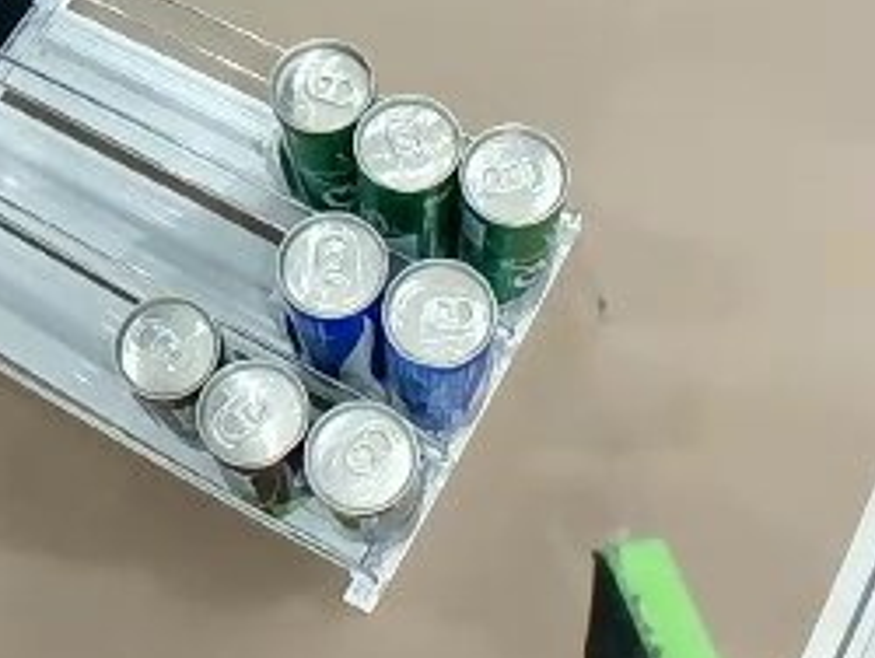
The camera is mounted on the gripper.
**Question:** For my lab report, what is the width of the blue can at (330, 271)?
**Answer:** Roughly 43 mm

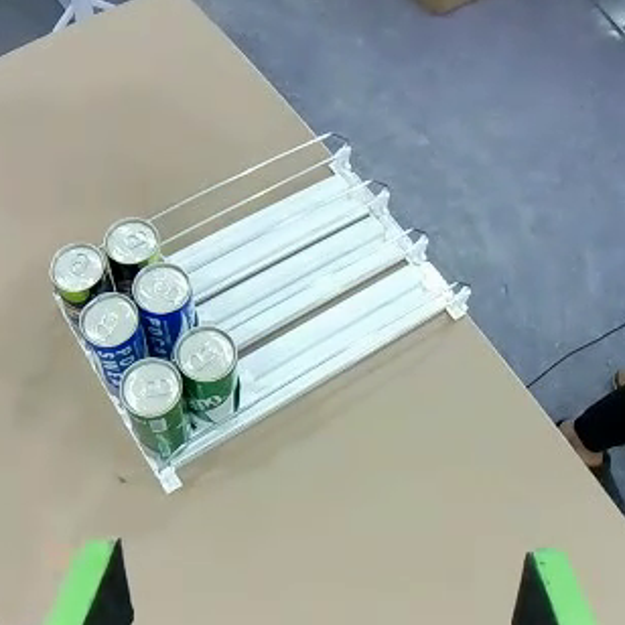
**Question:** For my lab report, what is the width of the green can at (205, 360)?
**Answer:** Roughly 47 mm

